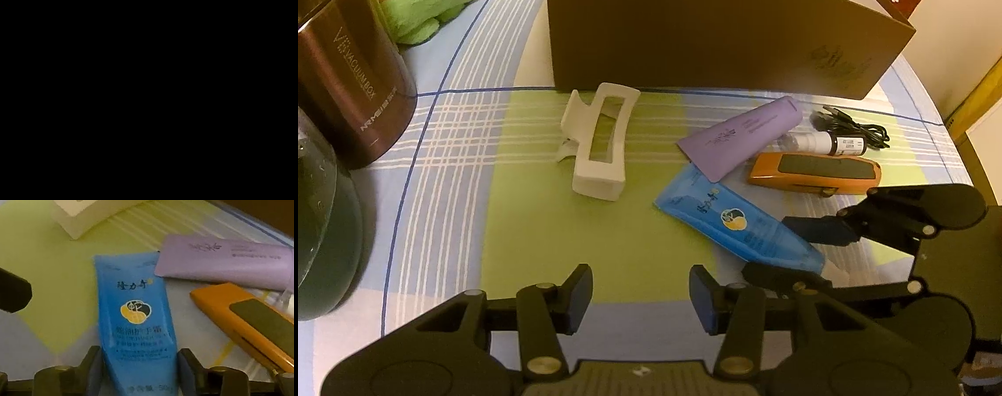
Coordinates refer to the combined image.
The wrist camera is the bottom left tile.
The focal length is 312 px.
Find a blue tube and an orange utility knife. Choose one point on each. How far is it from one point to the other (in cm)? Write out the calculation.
Blue tube: pixel (137, 330), depth ≈ 14.9 cm
Orange utility knife: pixel (291, 347), depth ≈ 15.6 cm
Gap across the image ≈ 8.7 cm
Depth gap = 15.6 − 14.9 = 0.7 cm
Straight-line distance = √(gap across the image² + depth gap²) = √(8.7² + 0.7²) = 8.7 cm
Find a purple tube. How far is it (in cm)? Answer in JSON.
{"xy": [241, 264], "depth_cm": 19.0}
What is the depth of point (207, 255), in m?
0.201
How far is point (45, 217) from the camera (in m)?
0.244
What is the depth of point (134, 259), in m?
0.206
